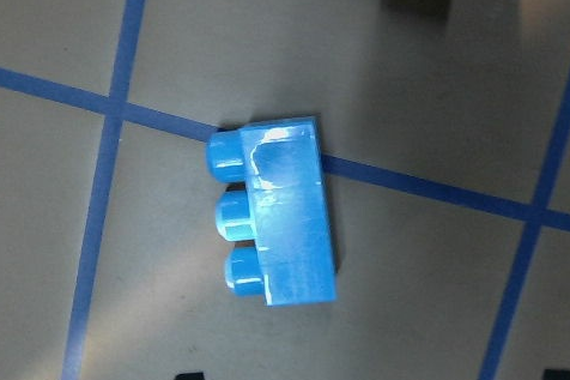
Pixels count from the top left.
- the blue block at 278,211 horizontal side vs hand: left
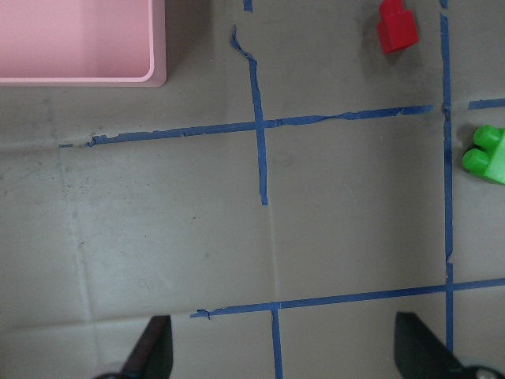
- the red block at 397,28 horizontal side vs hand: right
